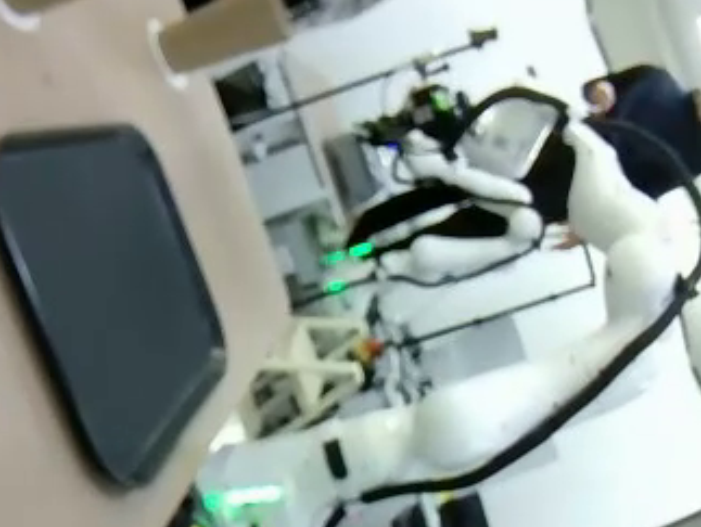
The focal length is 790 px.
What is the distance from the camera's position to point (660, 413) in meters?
3.61

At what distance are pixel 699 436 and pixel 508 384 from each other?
308.6cm

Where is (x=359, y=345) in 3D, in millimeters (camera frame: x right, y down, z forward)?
(32, 281, 2718)

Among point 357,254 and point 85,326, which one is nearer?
point 85,326

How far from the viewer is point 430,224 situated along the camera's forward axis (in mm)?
2491

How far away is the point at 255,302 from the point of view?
1021 millimetres

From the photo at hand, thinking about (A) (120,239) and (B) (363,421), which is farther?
(B) (363,421)

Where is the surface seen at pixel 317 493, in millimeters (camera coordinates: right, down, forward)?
(-40, 311, 1047)

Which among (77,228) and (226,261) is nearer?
(77,228)

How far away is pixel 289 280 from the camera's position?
2554 millimetres

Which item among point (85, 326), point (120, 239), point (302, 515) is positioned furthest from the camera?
point (302, 515)

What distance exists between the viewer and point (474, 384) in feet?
3.31

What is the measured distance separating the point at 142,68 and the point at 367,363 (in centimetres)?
189.7

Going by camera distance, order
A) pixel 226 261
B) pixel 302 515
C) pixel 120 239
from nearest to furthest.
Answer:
1. pixel 120 239
2. pixel 226 261
3. pixel 302 515

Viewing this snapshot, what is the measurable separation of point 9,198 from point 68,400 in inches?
5.46

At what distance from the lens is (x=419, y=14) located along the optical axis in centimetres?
317.9

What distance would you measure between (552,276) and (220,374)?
104.53 inches

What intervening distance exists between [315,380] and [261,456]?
1.18 meters

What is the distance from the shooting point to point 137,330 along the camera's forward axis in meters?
0.62

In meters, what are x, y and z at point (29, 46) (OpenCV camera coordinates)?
(-0.252, -0.181, 0.588)

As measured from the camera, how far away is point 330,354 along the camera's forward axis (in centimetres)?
243.7

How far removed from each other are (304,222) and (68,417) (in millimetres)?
2052

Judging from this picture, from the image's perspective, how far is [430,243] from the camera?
96.25 inches
